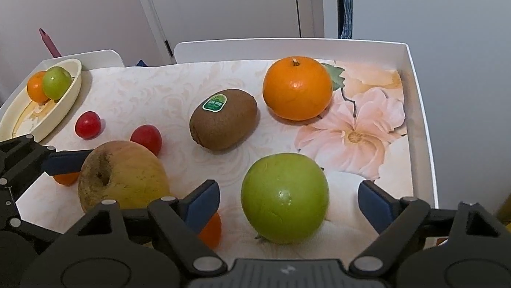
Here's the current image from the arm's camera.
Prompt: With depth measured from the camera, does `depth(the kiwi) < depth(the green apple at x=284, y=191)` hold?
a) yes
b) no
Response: b) no

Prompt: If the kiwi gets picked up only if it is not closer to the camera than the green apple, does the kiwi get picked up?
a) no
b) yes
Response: b) yes

